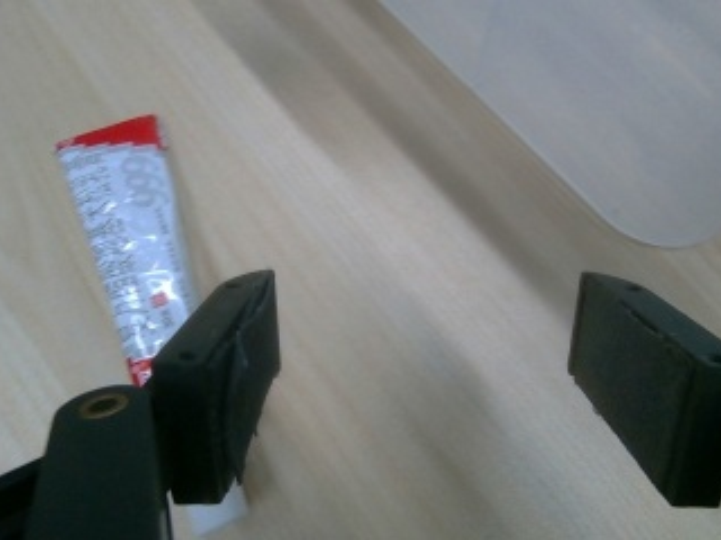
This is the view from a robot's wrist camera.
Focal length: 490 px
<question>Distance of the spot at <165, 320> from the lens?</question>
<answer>13.2 centimetres.</answer>
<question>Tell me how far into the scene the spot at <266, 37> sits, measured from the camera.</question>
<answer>18.2 centimetres.</answer>
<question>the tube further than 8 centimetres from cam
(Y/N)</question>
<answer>Y.</answer>
